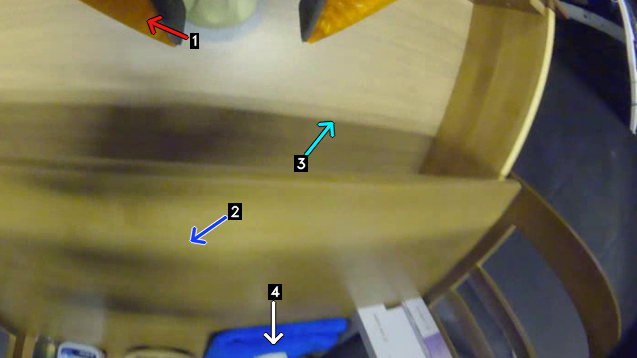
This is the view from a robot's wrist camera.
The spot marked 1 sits 0.088 metres from the camera.
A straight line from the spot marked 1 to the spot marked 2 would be 0.127 metres long.
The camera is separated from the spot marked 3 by 0.260 metres.
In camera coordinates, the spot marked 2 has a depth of 0.147 metres.
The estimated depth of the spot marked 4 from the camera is 0.254 metres.
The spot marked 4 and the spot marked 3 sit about 0.250 metres from each other.
